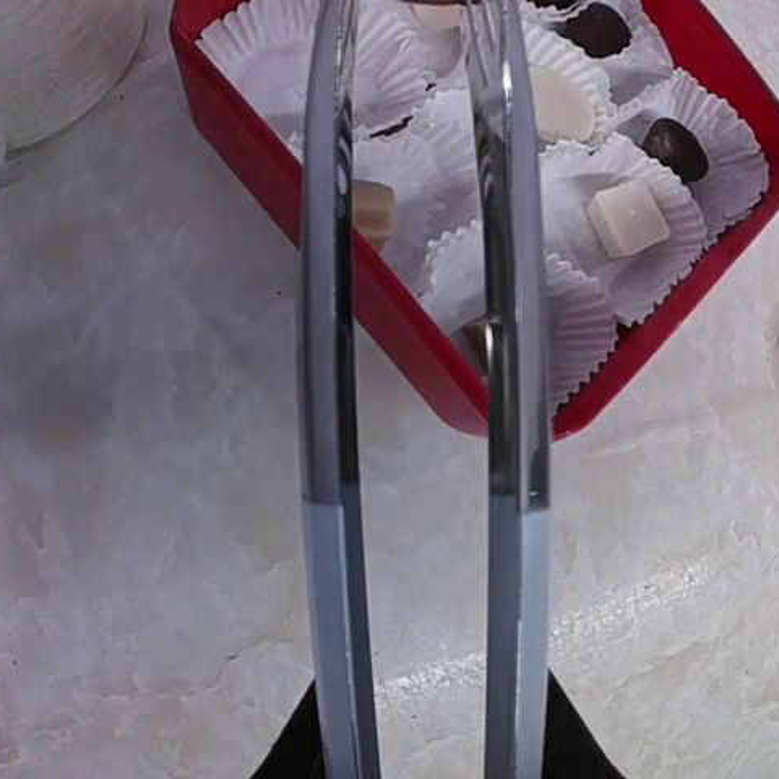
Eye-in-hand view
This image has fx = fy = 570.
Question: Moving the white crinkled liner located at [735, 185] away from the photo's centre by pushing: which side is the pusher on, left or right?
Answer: left

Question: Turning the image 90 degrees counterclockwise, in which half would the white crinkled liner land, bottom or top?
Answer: top

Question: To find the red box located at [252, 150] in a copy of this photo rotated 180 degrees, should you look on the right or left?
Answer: right

